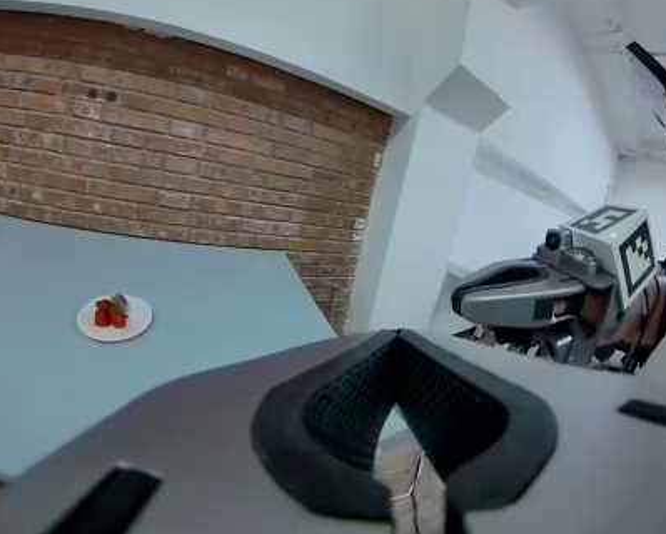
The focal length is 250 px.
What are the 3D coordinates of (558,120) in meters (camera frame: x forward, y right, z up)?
(1.336, 1.885, 1.188)

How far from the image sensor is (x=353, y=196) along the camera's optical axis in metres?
1.068

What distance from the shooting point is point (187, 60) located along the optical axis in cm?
62.7

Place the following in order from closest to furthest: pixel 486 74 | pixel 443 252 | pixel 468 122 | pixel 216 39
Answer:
1. pixel 216 39
2. pixel 486 74
3. pixel 468 122
4. pixel 443 252

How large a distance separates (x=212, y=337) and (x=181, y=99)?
73.2 centimetres

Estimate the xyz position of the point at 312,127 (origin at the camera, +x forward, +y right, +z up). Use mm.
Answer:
(880, -96, 525)

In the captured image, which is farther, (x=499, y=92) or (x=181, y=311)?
(x=499, y=92)

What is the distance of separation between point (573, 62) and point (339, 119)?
2.559 m

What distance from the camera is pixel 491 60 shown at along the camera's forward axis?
0.663 metres

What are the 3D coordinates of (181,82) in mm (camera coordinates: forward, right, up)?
(654, -532, 555)

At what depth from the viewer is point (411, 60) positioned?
0.757m

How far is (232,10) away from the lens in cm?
50.8

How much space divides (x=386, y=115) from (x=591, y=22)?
2.313 metres

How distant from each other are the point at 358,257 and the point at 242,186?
1.983 ft

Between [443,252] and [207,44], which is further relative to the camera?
[443,252]

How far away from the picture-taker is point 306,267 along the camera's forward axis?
111.9cm

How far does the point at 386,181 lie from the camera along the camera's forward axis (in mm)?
1020

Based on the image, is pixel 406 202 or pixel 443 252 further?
pixel 443 252

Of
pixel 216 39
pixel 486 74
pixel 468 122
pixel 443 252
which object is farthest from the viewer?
pixel 443 252

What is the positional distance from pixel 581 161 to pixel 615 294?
3.185 metres

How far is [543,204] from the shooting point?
1.829 metres

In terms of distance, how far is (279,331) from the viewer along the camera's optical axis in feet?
1.895

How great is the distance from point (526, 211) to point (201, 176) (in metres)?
2.312
